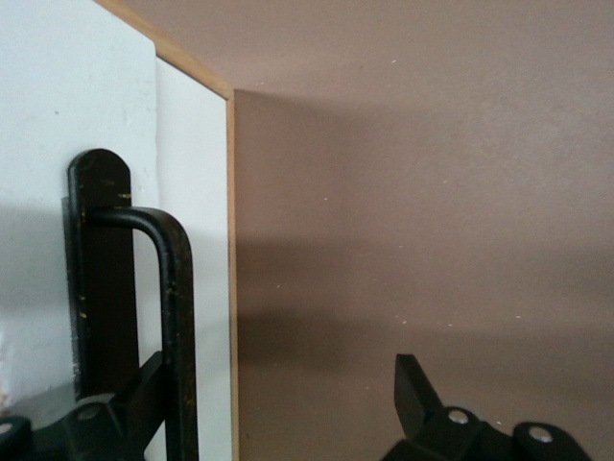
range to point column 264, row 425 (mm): 307
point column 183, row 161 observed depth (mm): 220
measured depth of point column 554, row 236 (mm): 249
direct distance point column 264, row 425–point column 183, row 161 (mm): 223
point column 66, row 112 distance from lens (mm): 133
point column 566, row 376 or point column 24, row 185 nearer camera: point column 24, row 185
